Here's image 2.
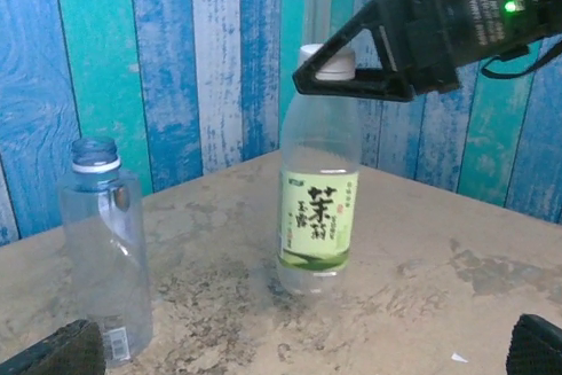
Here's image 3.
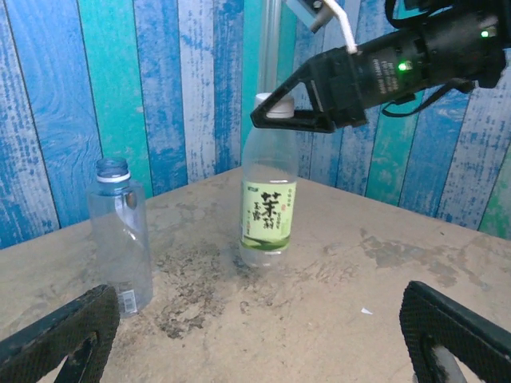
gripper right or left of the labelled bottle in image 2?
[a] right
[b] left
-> [a] right
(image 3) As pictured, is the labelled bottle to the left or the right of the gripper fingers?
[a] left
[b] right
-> [a] left
